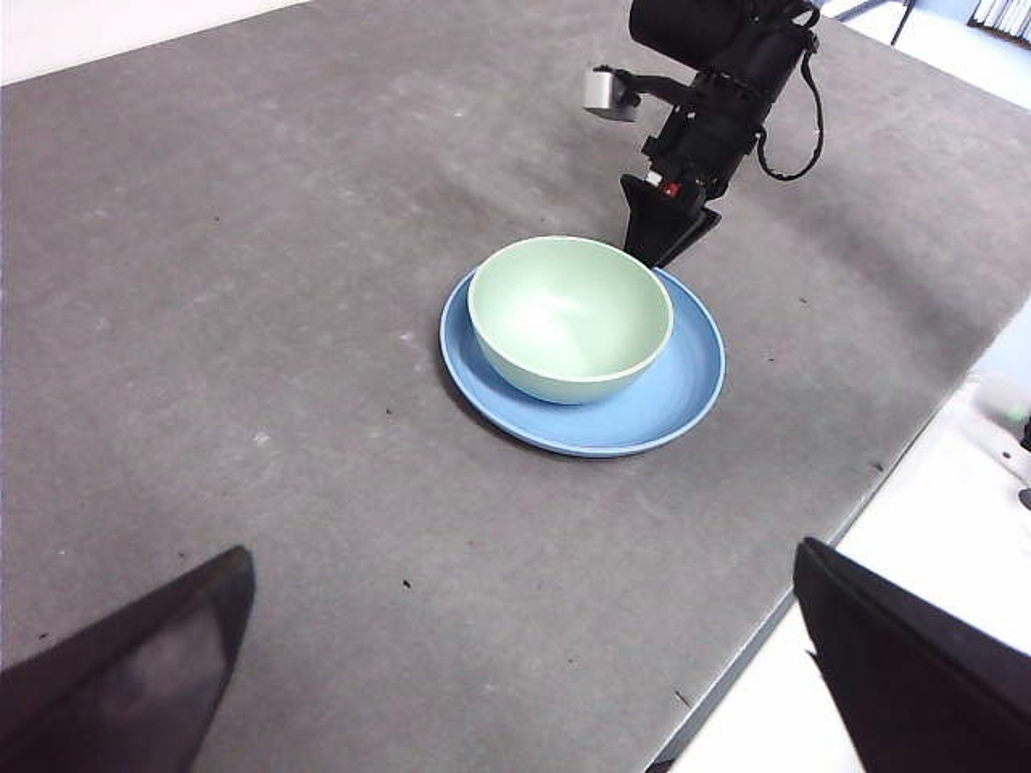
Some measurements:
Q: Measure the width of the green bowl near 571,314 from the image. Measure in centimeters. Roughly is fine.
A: Roughly 13 cm
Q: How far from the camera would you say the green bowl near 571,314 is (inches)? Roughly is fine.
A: Roughly 21 in
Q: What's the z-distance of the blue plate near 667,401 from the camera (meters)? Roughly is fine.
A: Roughly 0.50 m
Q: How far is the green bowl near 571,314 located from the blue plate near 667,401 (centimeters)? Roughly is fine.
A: Roughly 10 cm
